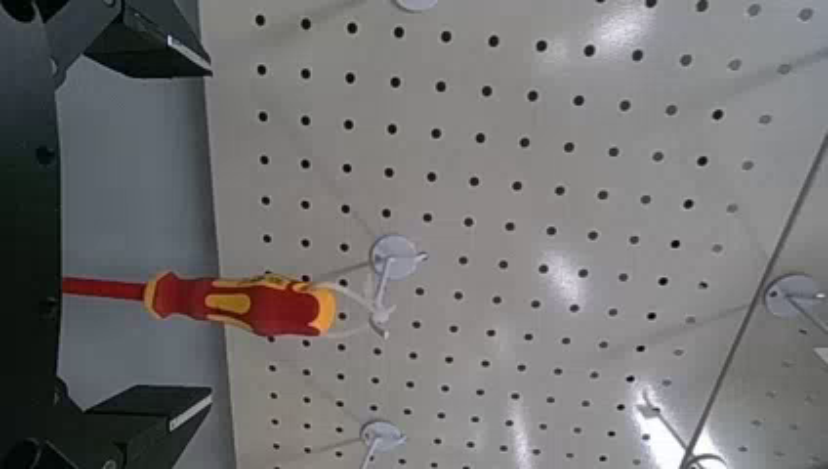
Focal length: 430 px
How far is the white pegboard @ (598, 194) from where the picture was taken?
283 millimetres
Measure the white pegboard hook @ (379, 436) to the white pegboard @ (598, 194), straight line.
268 millimetres
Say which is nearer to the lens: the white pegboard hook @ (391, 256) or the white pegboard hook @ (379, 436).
The white pegboard hook @ (391, 256)
